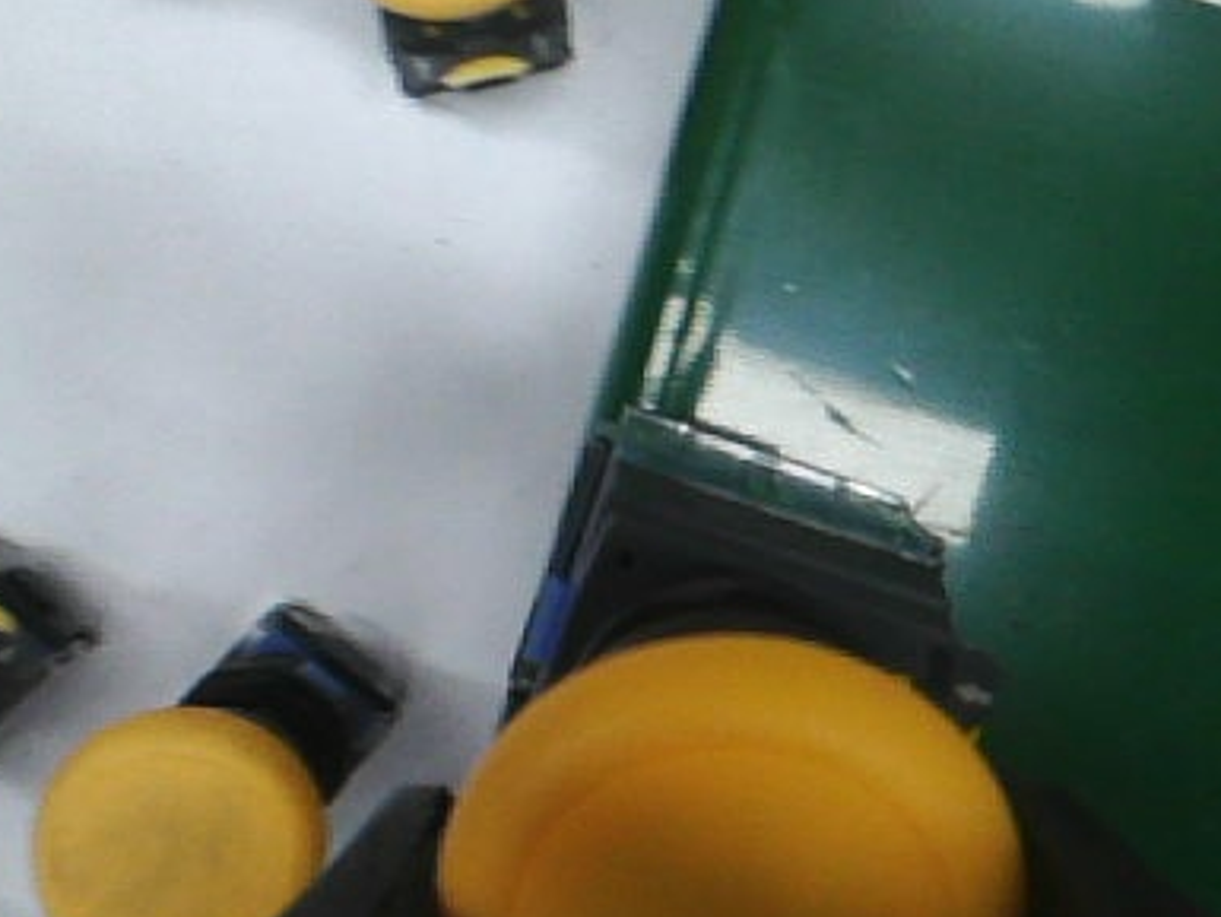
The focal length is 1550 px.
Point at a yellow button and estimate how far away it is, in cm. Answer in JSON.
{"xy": [731, 864], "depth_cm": 10.2}
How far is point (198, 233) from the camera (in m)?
0.269
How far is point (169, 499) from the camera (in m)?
0.273
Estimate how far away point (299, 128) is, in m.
0.269
